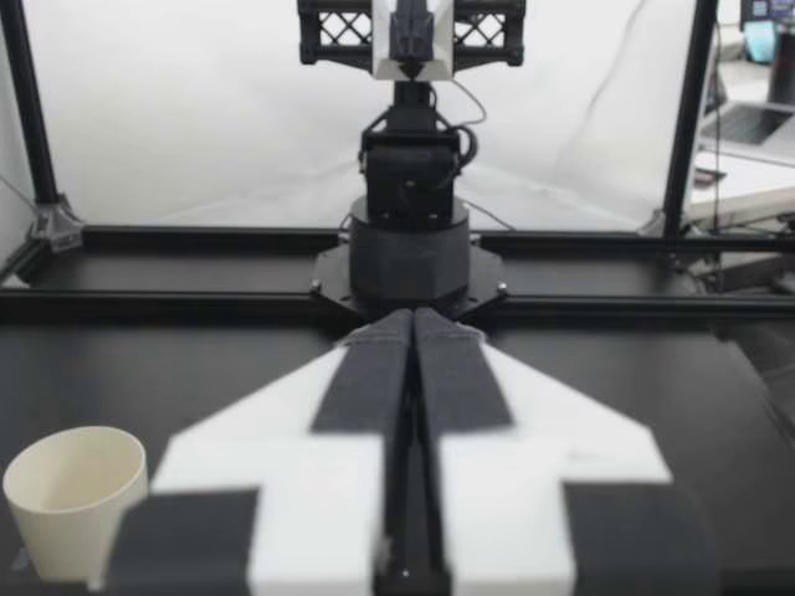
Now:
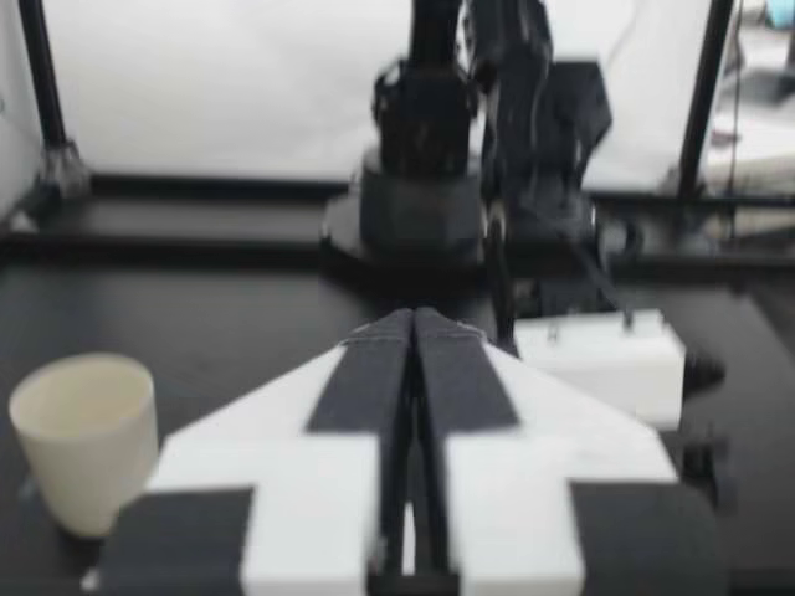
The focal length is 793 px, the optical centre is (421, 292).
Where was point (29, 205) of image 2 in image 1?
[20, 261]
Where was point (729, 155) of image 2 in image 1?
[713, 194]
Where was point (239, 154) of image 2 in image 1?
[228, 204]
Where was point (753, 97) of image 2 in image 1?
[734, 134]
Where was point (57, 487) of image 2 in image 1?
[51, 559]
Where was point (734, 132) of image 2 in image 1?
[717, 170]
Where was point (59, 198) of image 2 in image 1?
[50, 253]
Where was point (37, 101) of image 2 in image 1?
[28, 157]
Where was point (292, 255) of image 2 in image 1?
[283, 306]
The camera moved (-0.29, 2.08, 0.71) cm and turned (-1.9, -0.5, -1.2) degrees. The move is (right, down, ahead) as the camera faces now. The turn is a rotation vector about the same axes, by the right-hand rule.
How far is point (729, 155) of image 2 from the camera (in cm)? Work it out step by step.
Same point in image 1: (713, 194)
Lens distortion: small
With the camera's turn undone = (713, 194) rotated by (1.9, 0.5, 1.2) degrees = (725, 173)
Shift in y = 173 - 155 = 18 px
Pixels from centre = 173 - 292 = -119 px
Depth = (focal length × move down - pixels from centre × move ahead) / shift = (793 × 2.08 - (-119) × 0.71) / 18 = (1649.44 - (-84.49)) / 18 = 1733.93 / 18 = 96.3 cm
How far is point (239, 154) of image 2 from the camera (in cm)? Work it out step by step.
Same point in image 1: (228, 204)
Lens distortion: small
With the camera's turn undone = (228, 204) rotated by (1.9, 0.5, 1.2) degrees = (237, 174)
Shift in y = 174 - 154 = 20 px
Pixels from centre = 174 - 292 = -118 px
Depth = (focal length × move down - pixels from centre × move ahead) / shift = (793 × 2.08 - (-118) × 0.71) / 20 = (1649.44 - (-83.78)) / 20 = 1733.22 / 20 = 86.7 cm
